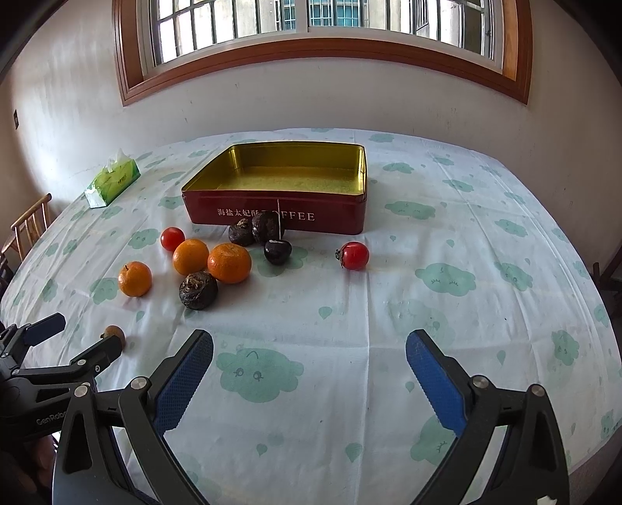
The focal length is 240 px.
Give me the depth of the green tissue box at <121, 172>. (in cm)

40.3

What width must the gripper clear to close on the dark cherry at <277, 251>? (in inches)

1.0

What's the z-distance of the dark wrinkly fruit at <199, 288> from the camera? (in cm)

19.5

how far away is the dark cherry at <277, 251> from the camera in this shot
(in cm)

23.1

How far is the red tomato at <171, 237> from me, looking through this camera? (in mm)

249

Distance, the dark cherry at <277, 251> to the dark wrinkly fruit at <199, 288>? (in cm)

8.2

